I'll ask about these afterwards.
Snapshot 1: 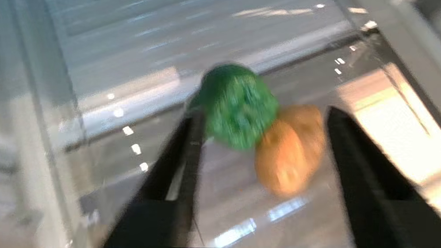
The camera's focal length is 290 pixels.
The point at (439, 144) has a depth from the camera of 346 mm.
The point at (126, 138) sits 377 mm from the camera.
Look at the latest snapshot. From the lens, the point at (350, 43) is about 420 mm away.
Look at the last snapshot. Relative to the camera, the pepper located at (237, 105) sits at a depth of 280 mm.
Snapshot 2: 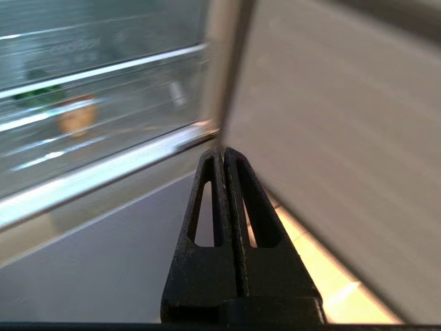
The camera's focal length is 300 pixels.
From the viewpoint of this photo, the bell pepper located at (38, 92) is 385 mm away.
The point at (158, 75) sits 502 mm from the camera.
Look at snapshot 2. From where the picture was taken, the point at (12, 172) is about 422 mm away.
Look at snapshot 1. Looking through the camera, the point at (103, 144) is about 371 mm away.
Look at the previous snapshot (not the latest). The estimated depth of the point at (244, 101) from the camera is 283 mm.
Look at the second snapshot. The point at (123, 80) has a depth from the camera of 464 mm.
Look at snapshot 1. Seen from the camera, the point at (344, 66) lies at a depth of 410 mm.
